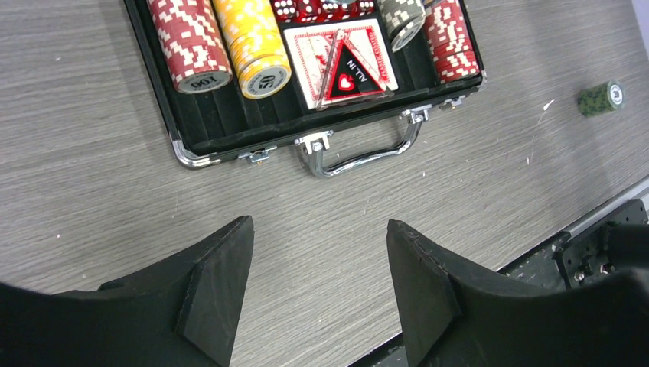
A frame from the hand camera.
With respect to the gripper tips, the lateral displacement of the yellow chip @ column 264, row 76 is 3.9 cm to the left.
Measured along the approach axis, the fingertips are short of the yellow chip @ column 264, row 76 by 12.8 cm.
The remaining forward travel before the fingers are even with the case handle @ column 314, row 141 is 10.4 cm.
Measured left/right from the fingertips, the case handle @ column 314, row 141 sits 0.4 cm to the left.
